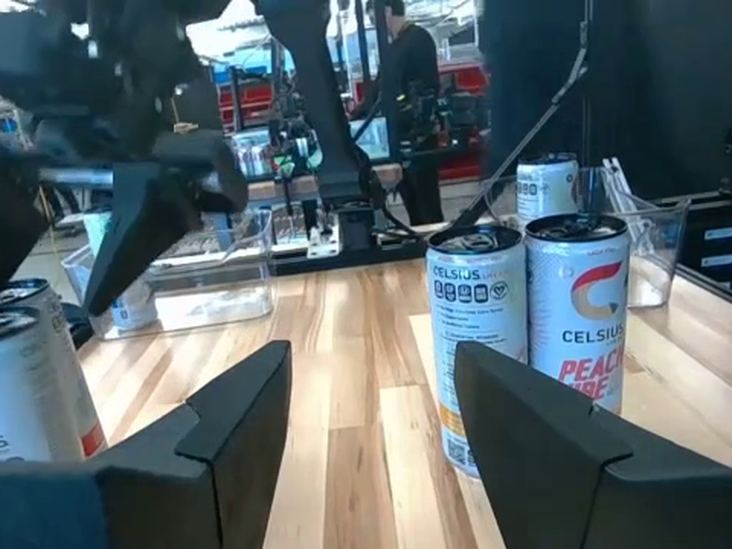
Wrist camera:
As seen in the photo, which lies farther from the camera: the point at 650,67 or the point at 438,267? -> the point at 650,67
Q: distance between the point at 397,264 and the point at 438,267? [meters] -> approx. 0.480 m
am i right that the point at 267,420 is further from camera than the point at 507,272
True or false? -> false
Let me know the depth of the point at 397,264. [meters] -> approx. 0.763 m
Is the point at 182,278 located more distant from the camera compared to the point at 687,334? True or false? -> true
